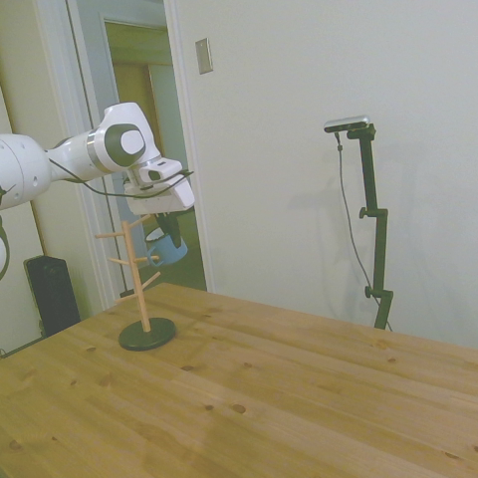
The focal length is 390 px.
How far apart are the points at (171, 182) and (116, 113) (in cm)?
18.0
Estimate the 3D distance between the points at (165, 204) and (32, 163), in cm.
35.2
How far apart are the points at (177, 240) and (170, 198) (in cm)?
12.4
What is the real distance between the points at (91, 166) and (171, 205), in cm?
19.0
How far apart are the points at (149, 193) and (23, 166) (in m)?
0.369
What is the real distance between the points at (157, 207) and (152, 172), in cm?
10.0
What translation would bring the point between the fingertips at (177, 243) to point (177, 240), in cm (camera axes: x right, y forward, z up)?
0.1, -1.3, 0.7
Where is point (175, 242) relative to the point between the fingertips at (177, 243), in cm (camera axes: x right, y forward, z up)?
-0.3, -1.6, 0.3
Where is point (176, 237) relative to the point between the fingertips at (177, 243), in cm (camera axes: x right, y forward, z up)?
0.0, -1.7, 1.5
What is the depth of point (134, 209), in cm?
97.3
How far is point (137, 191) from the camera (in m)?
0.932
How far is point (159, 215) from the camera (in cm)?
93.8
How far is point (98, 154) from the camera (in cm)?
76.4
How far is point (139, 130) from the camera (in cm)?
81.1
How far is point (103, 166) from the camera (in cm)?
78.1
